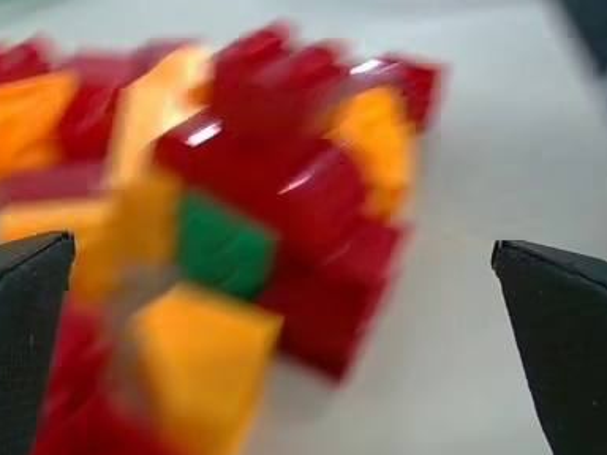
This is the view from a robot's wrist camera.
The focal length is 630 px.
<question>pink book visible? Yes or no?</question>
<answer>No</answer>
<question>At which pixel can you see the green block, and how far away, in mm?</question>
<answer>(225, 247), 170mm</answer>
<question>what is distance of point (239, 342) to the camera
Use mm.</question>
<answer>140mm</answer>
